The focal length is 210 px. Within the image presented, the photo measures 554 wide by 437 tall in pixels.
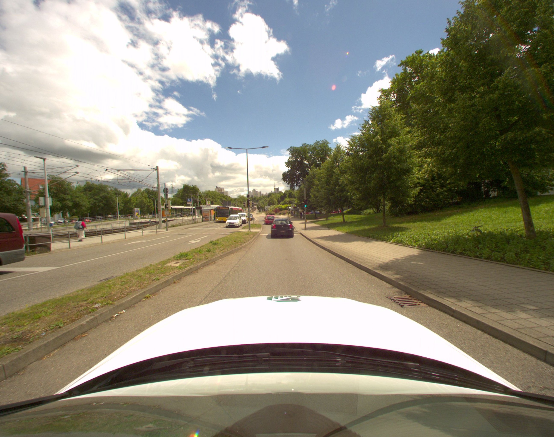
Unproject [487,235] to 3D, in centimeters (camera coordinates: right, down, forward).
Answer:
(739, 65, 742)

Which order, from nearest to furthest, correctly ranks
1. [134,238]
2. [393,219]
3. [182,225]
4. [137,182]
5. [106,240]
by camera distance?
[106,240]
[134,238]
[393,219]
[137,182]
[182,225]

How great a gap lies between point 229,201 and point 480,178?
178ft

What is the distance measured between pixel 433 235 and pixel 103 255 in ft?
48.2

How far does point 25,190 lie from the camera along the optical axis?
2646cm

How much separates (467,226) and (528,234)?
4.40m

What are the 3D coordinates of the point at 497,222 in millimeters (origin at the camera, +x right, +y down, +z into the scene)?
(10664, 256, 10183)

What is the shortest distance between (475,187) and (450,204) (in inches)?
154

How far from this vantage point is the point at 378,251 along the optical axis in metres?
8.09

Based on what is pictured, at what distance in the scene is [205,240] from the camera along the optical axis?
46.8ft

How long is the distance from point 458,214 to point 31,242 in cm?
2190

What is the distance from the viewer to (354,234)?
46.9 ft

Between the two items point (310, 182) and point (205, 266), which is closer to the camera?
point (205, 266)

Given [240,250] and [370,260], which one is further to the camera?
[240,250]

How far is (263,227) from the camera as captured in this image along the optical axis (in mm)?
25448

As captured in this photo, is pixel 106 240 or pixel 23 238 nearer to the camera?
pixel 23 238

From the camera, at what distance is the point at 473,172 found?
750cm

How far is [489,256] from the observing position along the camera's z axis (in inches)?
236

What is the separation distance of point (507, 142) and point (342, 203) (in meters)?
16.7

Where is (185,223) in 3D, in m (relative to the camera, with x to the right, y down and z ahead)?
(-14.00, 0.84, 30.43)

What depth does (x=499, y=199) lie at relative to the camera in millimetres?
15639

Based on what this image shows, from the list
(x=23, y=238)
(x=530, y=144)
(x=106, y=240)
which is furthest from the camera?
(x=106, y=240)

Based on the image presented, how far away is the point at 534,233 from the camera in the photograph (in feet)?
21.9
